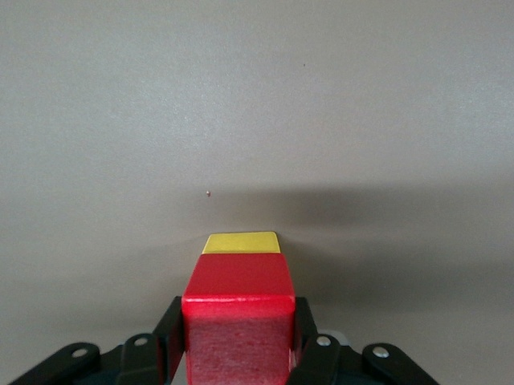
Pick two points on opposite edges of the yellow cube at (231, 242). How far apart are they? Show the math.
Physical size ≈ 4.8 cm
Edges: (205, 243), (278, 242)
Size in the image = sqrt((278 - 205)^2 + (243 - 242)^2) = 73 px
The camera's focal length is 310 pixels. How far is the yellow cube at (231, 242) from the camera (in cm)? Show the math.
Distance from the camera = focal length * physical size / size in the image = 310 * 4.8 / 73 = 20.4 cm
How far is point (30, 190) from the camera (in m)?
0.226
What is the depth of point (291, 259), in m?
0.238
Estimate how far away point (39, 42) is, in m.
0.213
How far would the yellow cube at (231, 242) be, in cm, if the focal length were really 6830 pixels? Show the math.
Distance from the camera = focal length * physical size / size in the image = 6830 * 4.8 / 73 = 449.1 cm
